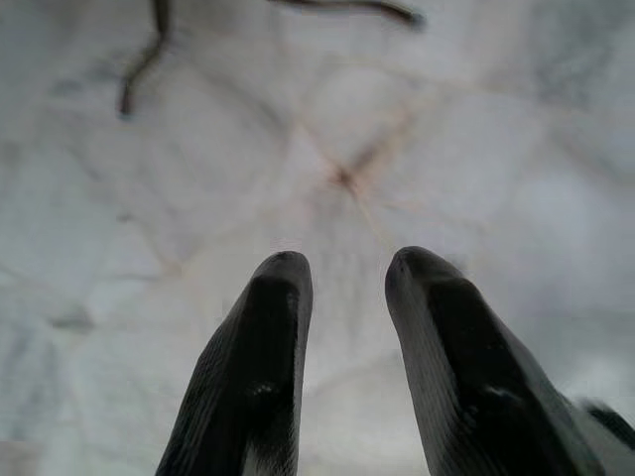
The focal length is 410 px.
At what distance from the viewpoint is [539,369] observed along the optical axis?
6.2cm

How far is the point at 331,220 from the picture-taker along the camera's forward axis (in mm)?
751

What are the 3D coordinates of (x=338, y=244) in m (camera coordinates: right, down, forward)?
(0.032, 0.008, 0.736)

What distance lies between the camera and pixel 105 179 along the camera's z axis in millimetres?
874

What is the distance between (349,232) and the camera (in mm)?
735

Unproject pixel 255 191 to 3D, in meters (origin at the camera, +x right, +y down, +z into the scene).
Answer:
(-0.130, -0.095, 0.804)

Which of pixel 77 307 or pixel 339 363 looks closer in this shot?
pixel 339 363

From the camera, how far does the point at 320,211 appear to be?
0.76 metres

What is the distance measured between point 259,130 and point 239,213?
0.572 ft

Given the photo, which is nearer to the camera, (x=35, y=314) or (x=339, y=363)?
(x=339, y=363)

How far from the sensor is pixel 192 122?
2.792 feet

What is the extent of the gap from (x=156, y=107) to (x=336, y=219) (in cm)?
47.6

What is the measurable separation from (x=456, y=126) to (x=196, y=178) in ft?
1.72

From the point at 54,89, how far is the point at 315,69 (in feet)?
2.05

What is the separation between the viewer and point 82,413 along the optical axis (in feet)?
2.71

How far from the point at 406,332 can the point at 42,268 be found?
101.4 cm

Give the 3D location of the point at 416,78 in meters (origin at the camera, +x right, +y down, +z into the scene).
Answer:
(0.186, -0.316, 0.790)

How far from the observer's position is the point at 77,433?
0.82 metres

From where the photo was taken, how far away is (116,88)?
35.46 inches

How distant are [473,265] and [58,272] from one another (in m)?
0.84
